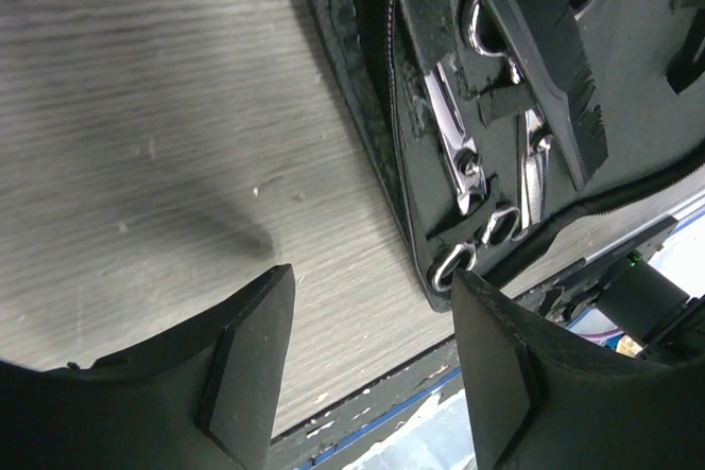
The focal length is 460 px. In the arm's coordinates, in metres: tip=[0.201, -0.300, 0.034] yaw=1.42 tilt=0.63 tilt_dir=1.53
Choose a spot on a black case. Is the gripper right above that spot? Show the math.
Black case: at (671, 129)
Where the gripper would land: (333, 232)
Error right in the image ~ 0.188 m
Error up in the image ~ -0.016 m (measured in the arm's xy plane; from this camera angle, the point appears above the landing spot)
Image right, in the arm's axes = (cos(yaw), sin(yaw)) = (cos(1.42), sin(1.42)) = (0.150, 0.989)
Image up, in the arm's axes = (-sin(yaw), cos(yaw)) = (-0.989, 0.150)
Move = error right * image right + error up * image up = 0.188 * (0.150, 0.989) + (-0.016) * (-0.989, 0.150) = (0.044, 0.184) m
Goal = tip + move = (0.201, -0.300) + (0.044, 0.184) = (0.245, -0.116) m
Length of the move = sqrt(0.044**2 + 0.184**2) = 0.189 m
Lined up (within 0.02 m)? 0.189 >= 0.02, so no
